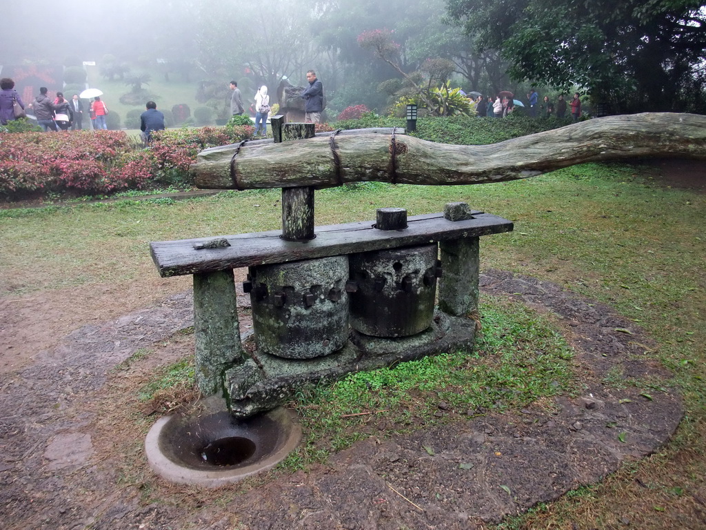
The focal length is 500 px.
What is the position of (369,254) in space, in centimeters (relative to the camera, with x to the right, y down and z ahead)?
(11, -7, 350)

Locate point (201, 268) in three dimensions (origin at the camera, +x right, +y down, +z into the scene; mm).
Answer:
(-898, 18, 2945)

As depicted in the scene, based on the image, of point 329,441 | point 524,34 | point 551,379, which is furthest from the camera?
point 524,34

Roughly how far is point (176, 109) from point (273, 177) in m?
31.6

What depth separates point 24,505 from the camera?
2498 millimetres

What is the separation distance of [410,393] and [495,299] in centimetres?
195

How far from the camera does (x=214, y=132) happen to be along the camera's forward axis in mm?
12742

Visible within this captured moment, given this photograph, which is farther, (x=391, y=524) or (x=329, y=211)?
(x=329, y=211)

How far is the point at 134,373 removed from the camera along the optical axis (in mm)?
3766

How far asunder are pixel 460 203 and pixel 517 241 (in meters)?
3.14

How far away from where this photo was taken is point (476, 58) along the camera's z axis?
25.5m

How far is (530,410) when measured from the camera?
10.4 ft

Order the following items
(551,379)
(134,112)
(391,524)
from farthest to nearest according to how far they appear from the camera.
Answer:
(134,112) → (551,379) → (391,524)

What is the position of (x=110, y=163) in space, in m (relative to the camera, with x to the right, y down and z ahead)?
(-5.08, -2.12, 10.41)

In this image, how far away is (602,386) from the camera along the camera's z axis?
3.42m

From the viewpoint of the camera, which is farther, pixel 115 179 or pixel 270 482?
pixel 115 179

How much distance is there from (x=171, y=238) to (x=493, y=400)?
527 cm

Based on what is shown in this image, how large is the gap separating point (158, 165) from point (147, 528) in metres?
9.45

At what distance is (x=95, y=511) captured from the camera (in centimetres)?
245

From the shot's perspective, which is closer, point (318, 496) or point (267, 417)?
point (318, 496)

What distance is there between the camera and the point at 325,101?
2834 cm

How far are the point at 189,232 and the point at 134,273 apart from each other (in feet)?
5.23

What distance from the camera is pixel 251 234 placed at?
361 cm
